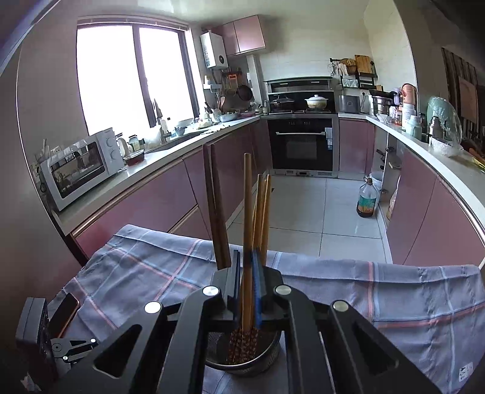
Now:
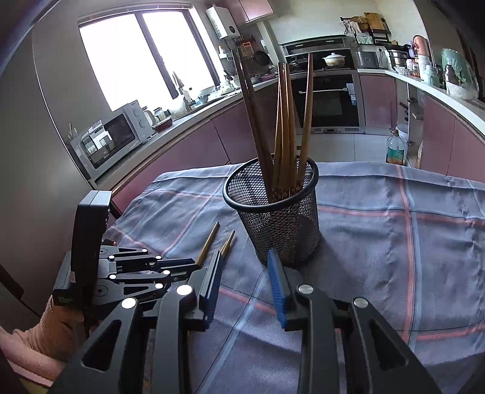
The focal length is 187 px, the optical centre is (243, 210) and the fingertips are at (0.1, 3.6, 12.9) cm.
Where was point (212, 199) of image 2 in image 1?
[173, 282]
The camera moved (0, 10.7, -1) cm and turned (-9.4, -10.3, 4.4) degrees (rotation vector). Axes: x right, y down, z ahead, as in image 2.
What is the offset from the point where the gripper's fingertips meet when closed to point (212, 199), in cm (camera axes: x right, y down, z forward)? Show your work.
Same point in image 1: (173, 282)
Lens distortion: too large to triangulate
Estimated depth ≈ 35.5 cm
Right of the camera = (x - centre x) × depth / focal length = (212 - 243) × 35.5 / 187 = -5.9 cm
Down from the camera = (y - centre y) × depth / focal length = (199 - 210) × 35.5 / 187 = -2.1 cm
From the fingertips = (right, down, depth) - fingertips = (-5.9, -2.1, 35.5) - (0.1, 3.6, 12.9) = (-6.0, -5.7, 22.6) cm
Between the fingers? no
